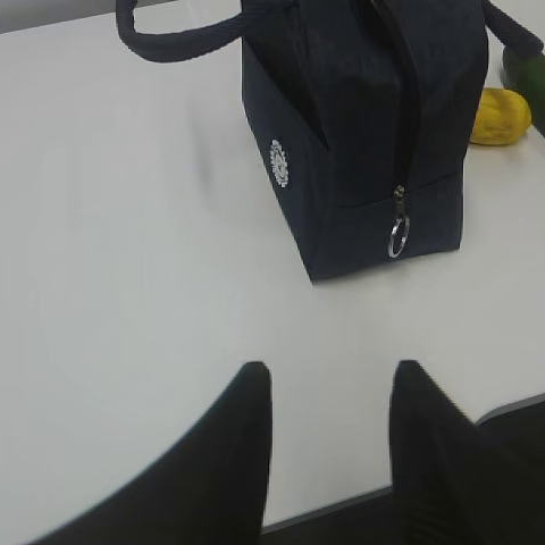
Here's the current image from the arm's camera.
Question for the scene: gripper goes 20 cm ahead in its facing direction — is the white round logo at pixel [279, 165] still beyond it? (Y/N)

Y.

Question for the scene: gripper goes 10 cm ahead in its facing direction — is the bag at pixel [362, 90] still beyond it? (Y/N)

Y.

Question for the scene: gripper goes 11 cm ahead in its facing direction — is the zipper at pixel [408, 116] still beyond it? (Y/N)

Y.

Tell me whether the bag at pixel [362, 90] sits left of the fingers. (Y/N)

N.

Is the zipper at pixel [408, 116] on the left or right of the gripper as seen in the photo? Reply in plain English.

In the photo, the zipper at pixel [408, 116] is found to the right of the gripper.

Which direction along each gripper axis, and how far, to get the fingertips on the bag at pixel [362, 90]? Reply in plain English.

In the end effector's own frame, reaching the bag at pixel [362, 90] takes a move of 2.0 cm to the right, 4.7 cm up and 20.7 cm forward.

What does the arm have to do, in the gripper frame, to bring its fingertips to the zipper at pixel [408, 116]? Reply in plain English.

In the end effector's frame, the offset from the fingertips to the zipper at pixel [408, 116] is 4.6 cm to the right, 3.3 cm up and 21.6 cm forward.

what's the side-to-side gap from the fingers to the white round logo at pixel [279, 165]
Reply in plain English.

Seen from the wrist camera, the white round logo at pixel [279, 165] is offset from the fingertips by 3.3 cm to the left.

